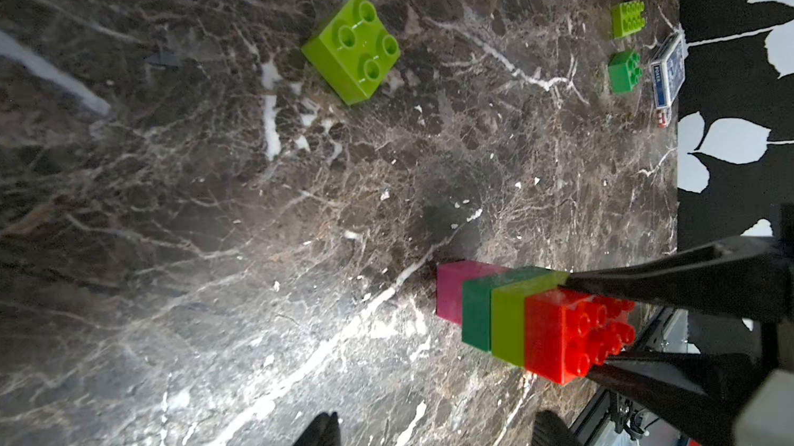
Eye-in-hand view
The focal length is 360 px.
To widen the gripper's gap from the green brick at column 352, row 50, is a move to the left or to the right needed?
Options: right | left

right

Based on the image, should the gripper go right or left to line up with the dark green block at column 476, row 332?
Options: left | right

right

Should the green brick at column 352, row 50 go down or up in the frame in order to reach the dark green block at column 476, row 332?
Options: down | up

down

